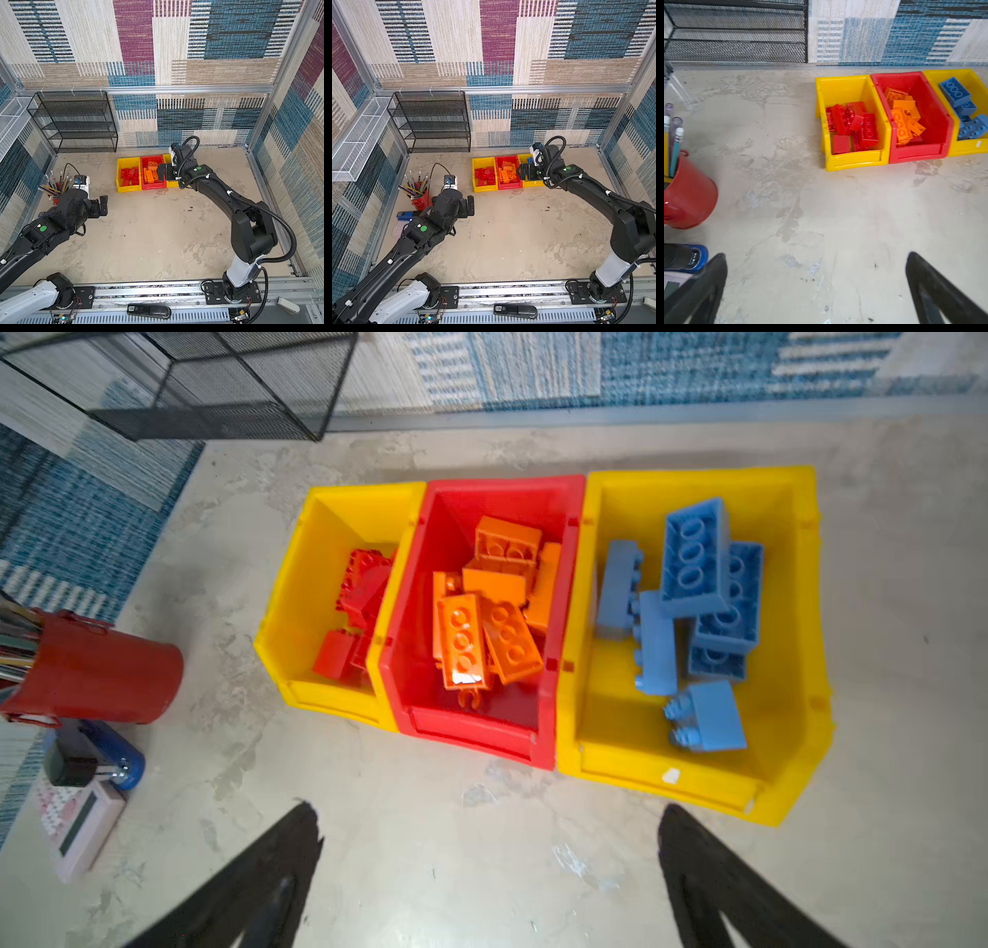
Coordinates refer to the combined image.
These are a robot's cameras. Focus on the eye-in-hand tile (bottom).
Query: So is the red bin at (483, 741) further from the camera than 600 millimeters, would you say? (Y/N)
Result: N.
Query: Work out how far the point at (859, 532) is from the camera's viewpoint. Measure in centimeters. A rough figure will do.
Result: 24 centimeters.
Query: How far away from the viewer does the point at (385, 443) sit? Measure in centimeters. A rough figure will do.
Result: 42 centimeters.
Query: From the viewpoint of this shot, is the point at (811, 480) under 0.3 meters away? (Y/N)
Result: Y.
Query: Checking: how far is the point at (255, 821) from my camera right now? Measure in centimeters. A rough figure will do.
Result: 33 centimeters.
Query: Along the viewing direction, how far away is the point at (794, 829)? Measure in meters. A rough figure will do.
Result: 0.21 meters.
